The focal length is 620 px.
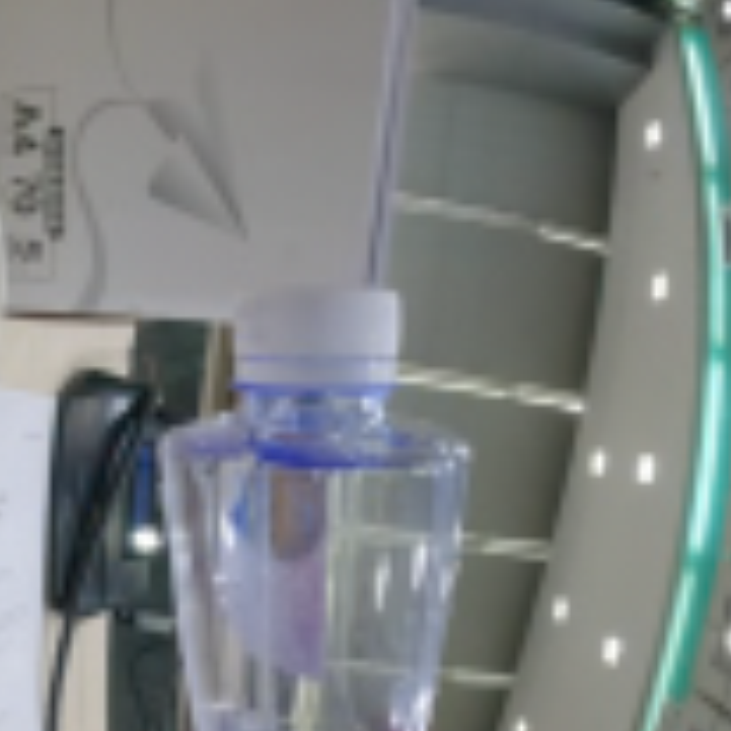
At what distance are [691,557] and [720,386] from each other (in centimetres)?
96.2

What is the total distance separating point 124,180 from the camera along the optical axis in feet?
0.935

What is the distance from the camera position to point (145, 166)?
28.2 centimetres

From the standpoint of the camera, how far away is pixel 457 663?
5330 mm

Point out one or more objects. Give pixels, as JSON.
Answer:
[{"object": "clear water bottle", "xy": [315, 635]}]

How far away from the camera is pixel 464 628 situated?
5.300 m

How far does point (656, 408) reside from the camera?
376.3cm

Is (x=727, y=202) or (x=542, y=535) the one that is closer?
(x=727, y=202)

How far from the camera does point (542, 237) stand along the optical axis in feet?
16.574

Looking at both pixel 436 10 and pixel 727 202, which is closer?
pixel 727 202

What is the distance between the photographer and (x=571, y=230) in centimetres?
503.7

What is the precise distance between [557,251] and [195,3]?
5.165 meters

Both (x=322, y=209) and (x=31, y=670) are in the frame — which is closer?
(x=322, y=209)

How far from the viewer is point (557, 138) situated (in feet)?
16.321

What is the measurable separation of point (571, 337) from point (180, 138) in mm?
5177

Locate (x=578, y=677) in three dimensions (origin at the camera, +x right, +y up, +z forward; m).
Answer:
(1.641, -2.222, 3.990)

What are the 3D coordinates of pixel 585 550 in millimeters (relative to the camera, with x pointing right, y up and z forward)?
(1735, -1355, 4458)

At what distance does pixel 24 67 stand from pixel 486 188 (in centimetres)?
507.2
